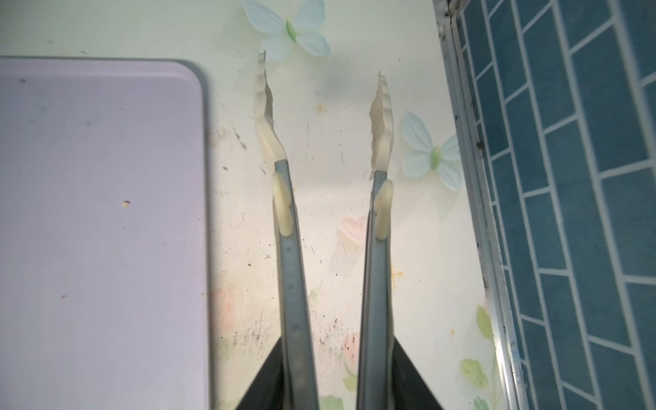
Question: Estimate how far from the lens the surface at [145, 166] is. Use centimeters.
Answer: Approx. 24.9 centimeters

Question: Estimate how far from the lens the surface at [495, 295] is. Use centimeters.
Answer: Approx. 34.6 centimeters

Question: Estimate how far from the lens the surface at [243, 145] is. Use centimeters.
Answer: Approx. 27.1 centimeters

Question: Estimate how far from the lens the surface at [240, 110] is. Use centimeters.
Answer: Approx. 27.6 centimeters

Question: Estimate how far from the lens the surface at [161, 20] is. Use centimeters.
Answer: Approx. 27.7 centimeters

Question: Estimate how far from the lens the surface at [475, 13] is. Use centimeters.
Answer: Approx. 36.6 centimeters

